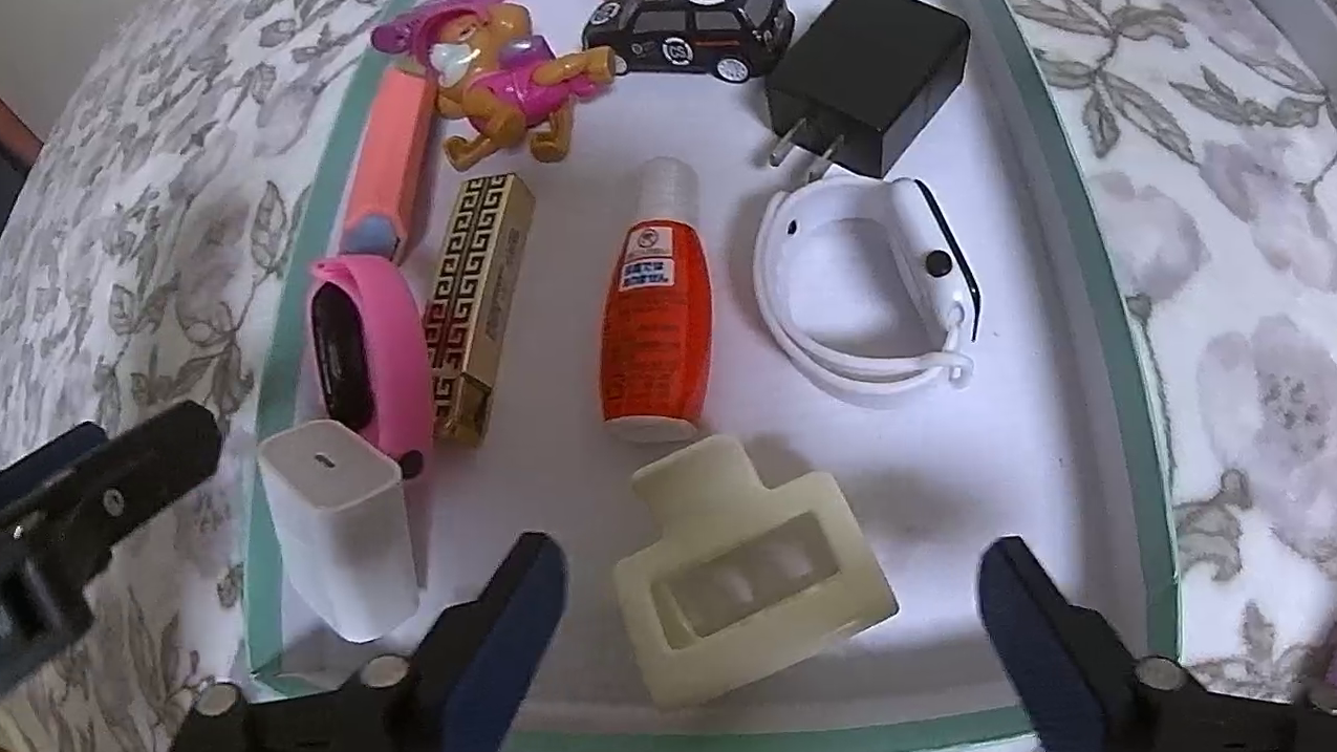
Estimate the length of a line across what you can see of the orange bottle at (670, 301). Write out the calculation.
True span ~ 2.7 cm
Edge pixels: (605, 297), (712, 304)
Span in the image = sqrt((712 - 605)**2 + (304 - 297)**2) = 107 px
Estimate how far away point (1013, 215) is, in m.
0.170
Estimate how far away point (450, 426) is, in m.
0.152
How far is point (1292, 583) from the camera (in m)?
0.127
